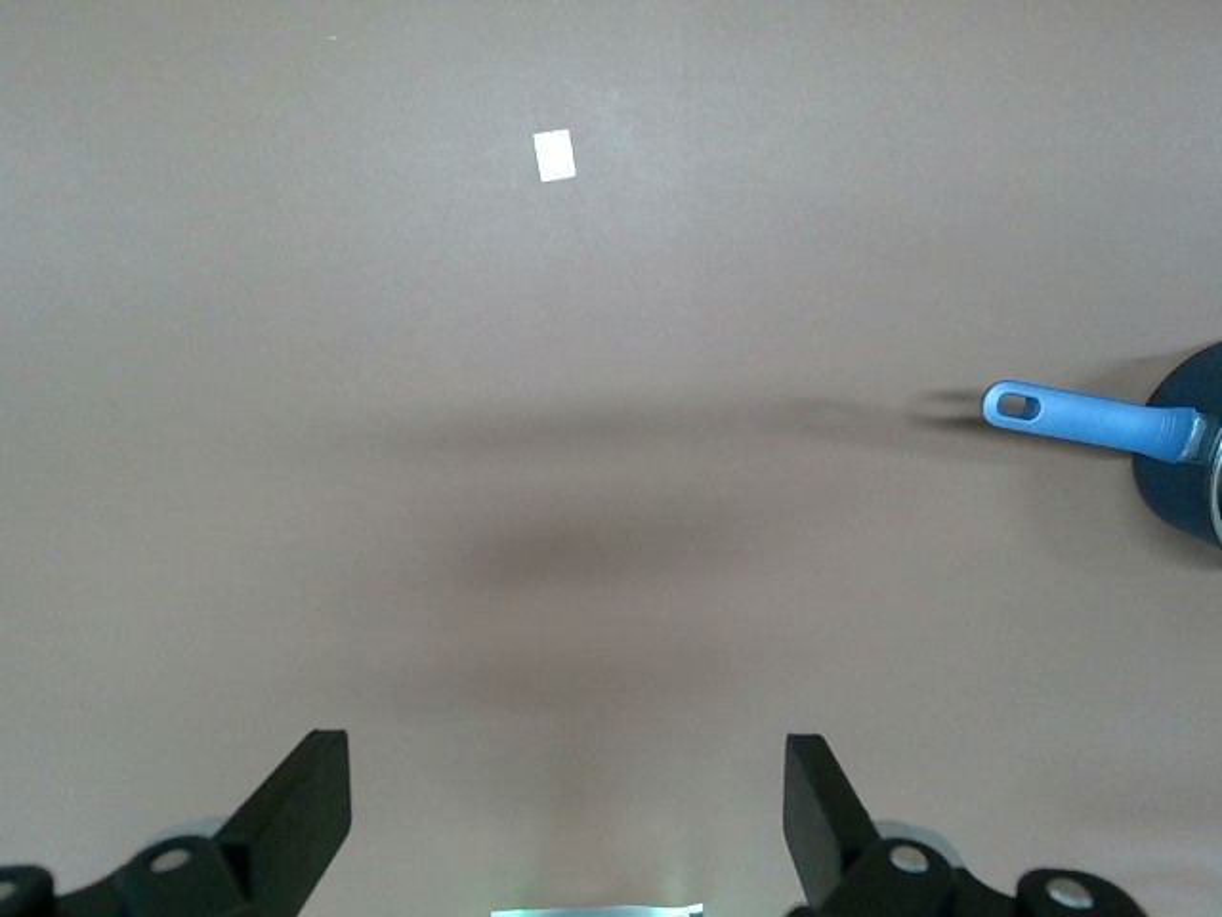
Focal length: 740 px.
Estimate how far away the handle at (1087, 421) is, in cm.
45.3
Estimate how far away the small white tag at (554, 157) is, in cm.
48.3
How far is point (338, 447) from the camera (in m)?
0.550
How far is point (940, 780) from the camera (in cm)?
63.5
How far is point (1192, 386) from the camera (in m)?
0.526
